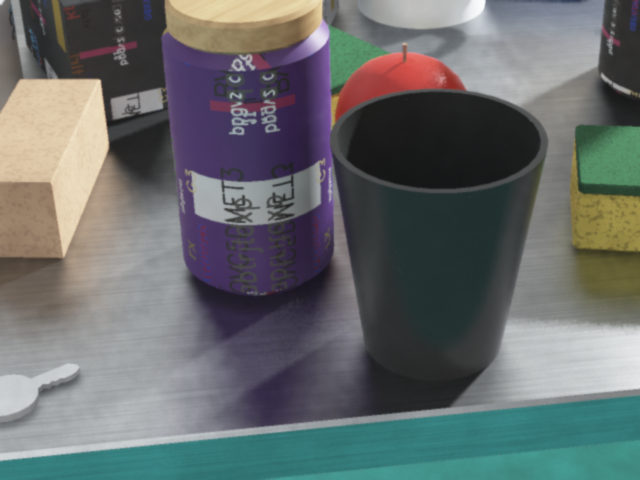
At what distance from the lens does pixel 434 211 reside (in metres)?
0.499

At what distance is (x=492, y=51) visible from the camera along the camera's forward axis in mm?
842

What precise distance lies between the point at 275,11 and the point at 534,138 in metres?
0.123

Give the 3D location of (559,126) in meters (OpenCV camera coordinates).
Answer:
(0.141, -0.067, 0.753)

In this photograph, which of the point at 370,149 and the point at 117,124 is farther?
the point at 117,124

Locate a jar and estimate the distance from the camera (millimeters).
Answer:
[251, 140], 565 millimeters

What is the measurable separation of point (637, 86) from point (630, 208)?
164mm

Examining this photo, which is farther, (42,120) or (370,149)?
(42,120)

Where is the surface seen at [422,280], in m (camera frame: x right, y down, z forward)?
(0.042, 0.017, 0.523)

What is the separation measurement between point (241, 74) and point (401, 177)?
0.291 ft

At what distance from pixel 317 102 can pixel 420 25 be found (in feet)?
1.048

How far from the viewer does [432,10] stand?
2.849ft

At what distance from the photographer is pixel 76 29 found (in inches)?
28.92

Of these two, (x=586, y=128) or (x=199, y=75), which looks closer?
(x=199, y=75)

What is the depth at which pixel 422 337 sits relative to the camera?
54.4cm

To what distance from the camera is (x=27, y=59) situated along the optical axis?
2.789 ft

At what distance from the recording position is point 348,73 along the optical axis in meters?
0.754

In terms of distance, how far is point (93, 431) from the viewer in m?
0.539

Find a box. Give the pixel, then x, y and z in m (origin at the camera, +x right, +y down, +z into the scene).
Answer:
(48,163), at (-0.136, -0.038, 0.641)
